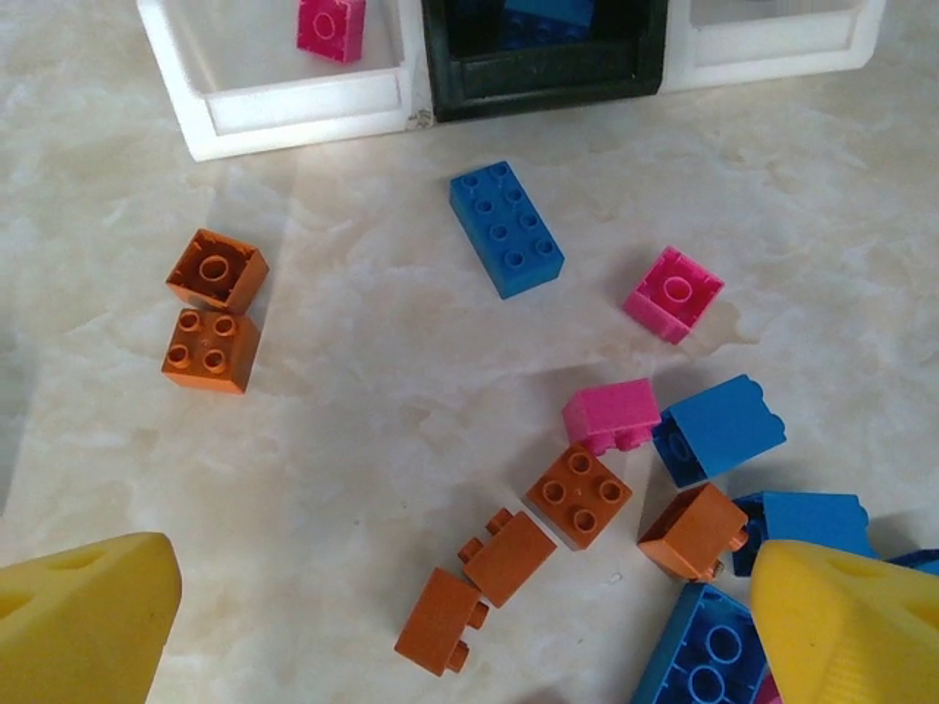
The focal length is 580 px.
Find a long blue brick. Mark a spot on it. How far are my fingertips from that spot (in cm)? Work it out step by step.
Where the fingertips would meet: pixel (464, 567), depth: about 9.4 cm
Long blue brick: pixel (514, 242), depth: about 27.6 cm
Ahead = object depth - fingertip depth = 27.6 - 9.4 = 18.2 cm
Right of the fingertips: about 2.5 cm
Down from the fingertips: about -8.9 cm
Straight-line distance = sqrt(ahead^2 + right^2 + down^2) = sqrt(18.2^2 + 2.5^2 + (-8.9)^2) = 20.4 cm
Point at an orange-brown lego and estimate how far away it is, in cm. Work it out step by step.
Location: (448, 607)
Edge pixels: (423, 666), (465, 584)
Span in pixels = sqrt((465 - 423)^2 + (666 - 584)^2) = 92 px
Physical span: about 3.1 cm
Distance = focal length * physical span / span in pixels = 580 * 3.1 / 92 = 19.5 cm
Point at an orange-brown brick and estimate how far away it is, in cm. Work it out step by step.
Location: (578, 492)
Edge pixels: (549, 468), (608, 522)
Span in pixels = sqrt((608 - 549)^2 + (522 - 468)^2) = 80 px
Physical span: about 3.1 cm
Distance = focal length * physical span / span in pixels = 580 * 3.1 / 80 = 22.5 cm
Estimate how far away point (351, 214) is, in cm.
30.2
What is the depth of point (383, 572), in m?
0.239
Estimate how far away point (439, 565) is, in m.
0.241
